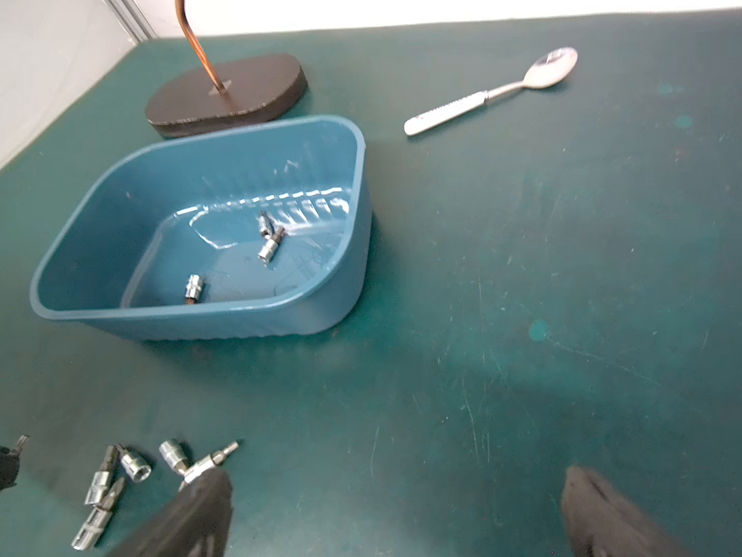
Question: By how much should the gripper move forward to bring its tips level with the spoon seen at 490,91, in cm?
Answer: 35.5 centimetres.

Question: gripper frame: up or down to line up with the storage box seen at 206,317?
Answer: Down.

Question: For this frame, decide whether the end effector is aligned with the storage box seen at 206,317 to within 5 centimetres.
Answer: No.

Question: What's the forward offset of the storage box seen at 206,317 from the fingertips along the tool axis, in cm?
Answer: 13.0 centimetres.

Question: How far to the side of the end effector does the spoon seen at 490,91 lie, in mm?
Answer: 102 millimetres right.

